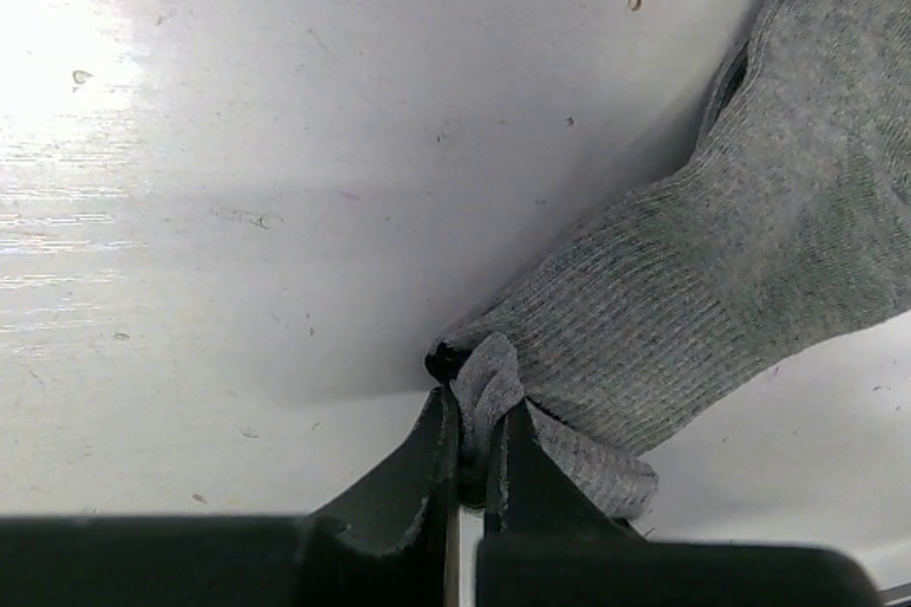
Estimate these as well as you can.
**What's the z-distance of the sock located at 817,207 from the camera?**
14.6 centimetres or so.

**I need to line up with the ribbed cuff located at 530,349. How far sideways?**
1.0 centimetres right.

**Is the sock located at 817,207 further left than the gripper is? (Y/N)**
N

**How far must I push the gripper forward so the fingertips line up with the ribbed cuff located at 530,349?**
Approx. 1.1 centimetres.

